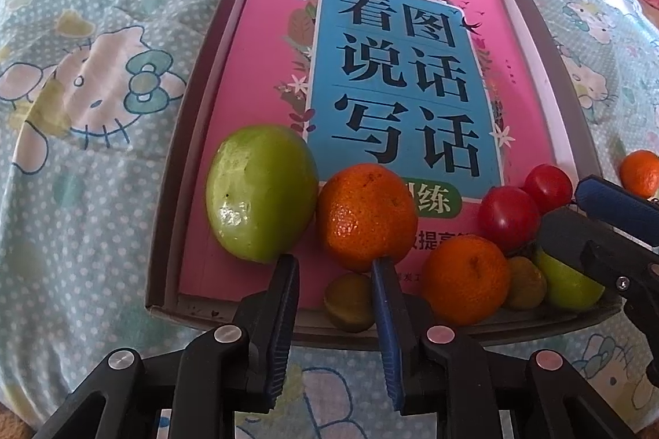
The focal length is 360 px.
Trimming the image from the top edge downward, which of the small brownish-green fruit at pixel (x=347, y=299) or the large green fruit at pixel (x=260, y=194) stays visible longer?
The small brownish-green fruit.

If y increases upward from the bottom of the image, is the y of the small brownish-green fruit at pixel (x=347, y=299) minus the y of the large green fruit at pixel (x=260, y=194) negative or positive?
Negative.

Knock the large green fruit at pixel (x=260, y=194) into the cherry tomato at pixel (x=508, y=215): which way does the cherry tomato at pixel (x=508, y=215) go on camera, left or right?
Right.

If the small brownish-green fruit at pixel (x=347, y=299) were stacked directly on top of the cherry tomato at pixel (x=508, y=215), which way would the small brownish-green fruit at pixel (x=347, y=299) have to shift sideways in the image: right or left?
Right.

